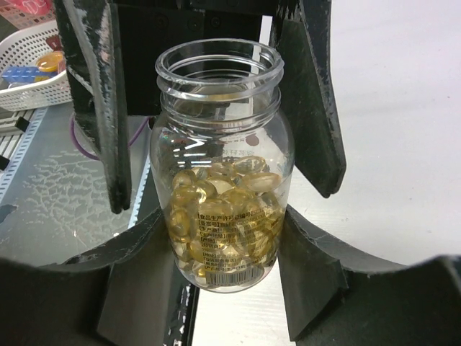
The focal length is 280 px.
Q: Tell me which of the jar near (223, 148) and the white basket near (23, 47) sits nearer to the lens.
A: The jar
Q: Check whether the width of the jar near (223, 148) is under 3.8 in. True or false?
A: True
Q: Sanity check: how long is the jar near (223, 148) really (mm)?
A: Around 91 mm
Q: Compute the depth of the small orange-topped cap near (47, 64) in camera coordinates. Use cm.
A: Around 70.4 cm
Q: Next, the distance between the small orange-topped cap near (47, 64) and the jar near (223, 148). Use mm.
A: Around 826 mm
